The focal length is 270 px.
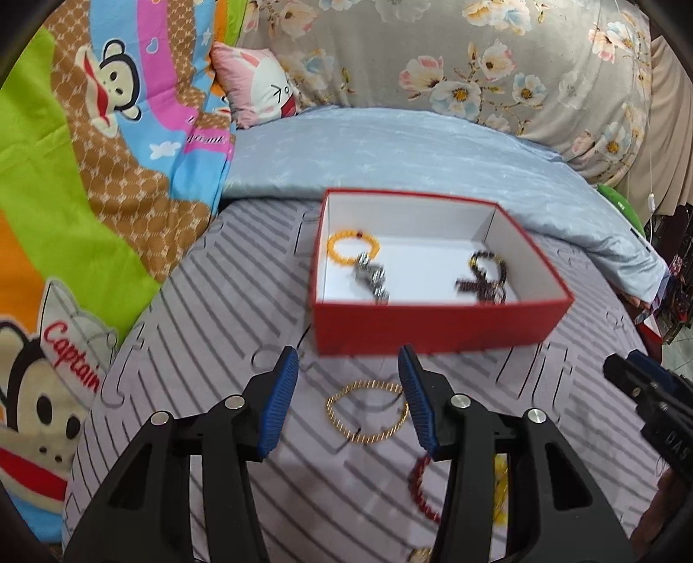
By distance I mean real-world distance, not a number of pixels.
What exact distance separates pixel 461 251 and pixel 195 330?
319mm

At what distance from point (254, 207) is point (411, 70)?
0.910m

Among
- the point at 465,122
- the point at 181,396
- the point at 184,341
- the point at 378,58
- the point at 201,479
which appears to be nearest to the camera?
the point at 201,479

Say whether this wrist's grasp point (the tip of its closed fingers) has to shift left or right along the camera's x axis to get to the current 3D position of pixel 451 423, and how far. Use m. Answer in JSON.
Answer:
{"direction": "right", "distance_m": 0.032}

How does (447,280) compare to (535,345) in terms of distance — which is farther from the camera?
(447,280)

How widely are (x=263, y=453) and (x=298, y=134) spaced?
0.700 meters

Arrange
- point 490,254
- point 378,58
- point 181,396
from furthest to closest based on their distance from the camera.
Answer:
point 378,58, point 490,254, point 181,396

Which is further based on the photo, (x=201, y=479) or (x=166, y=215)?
(x=166, y=215)

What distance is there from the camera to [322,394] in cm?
18.4

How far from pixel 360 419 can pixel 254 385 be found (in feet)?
0.367

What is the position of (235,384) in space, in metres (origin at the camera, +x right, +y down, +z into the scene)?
(-0.086, 0.080, 0.182)

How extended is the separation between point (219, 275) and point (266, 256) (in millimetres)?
60

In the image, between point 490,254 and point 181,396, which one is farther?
point 490,254

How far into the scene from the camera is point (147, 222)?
30.6 cm

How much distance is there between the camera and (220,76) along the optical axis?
0.600m

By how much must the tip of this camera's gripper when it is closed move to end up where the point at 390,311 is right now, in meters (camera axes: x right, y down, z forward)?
(0.029, -0.016, 0.037)

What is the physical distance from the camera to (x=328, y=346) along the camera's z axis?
197 millimetres

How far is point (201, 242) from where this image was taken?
318 mm

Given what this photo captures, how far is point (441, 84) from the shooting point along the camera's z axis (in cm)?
80.7

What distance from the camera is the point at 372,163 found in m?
0.454

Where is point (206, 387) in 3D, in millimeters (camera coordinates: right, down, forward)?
(-110, 83, 177)

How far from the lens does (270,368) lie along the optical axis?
196 millimetres

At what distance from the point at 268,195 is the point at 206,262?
159 mm

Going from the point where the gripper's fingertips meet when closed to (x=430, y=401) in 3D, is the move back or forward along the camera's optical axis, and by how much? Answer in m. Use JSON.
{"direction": "back", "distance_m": 0.053}

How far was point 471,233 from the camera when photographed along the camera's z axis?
334mm

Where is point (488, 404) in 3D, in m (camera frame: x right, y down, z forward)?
(0.114, 0.098, 0.175)

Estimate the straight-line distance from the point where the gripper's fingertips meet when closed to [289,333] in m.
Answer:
0.105
